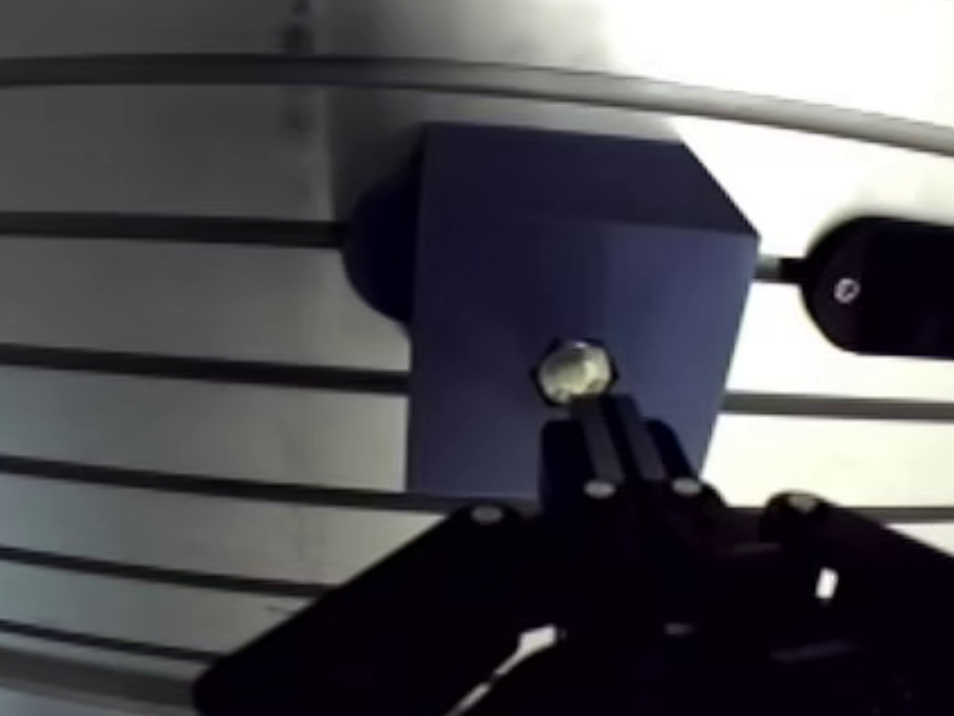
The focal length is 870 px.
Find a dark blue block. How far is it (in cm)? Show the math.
Pixel: (583, 229)
Edges: (414, 309), (737, 323)
Apparent size = √((737 - 414)² + (323 - 309)²) = 323 px
Real size ≈ 7.3 cm
Depth = focal length × real size / apparent size = 870 × 7.3 / 323 = 19.7 cm
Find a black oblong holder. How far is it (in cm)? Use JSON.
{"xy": [921, 288], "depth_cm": 23.3}
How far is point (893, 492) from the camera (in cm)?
30.3
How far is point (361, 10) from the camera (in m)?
0.221
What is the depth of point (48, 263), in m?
0.260
